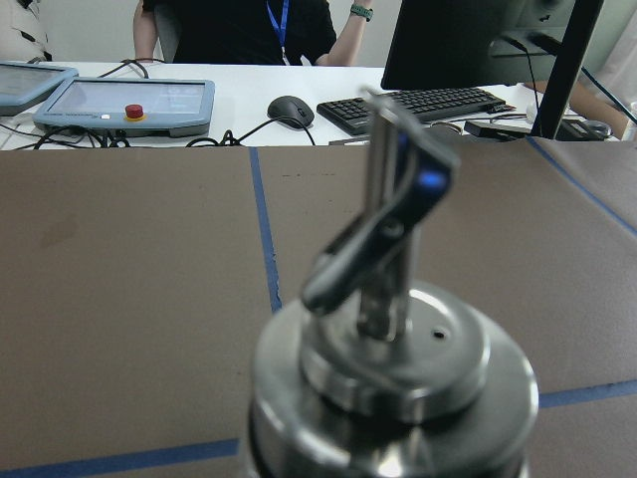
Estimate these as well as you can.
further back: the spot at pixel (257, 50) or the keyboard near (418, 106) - the spot at pixel (257, 50)
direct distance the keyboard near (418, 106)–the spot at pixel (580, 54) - 355 millimeters
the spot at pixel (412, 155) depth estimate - 137 millimeters
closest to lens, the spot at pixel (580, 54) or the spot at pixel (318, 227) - the spot at pixel (318, 227)
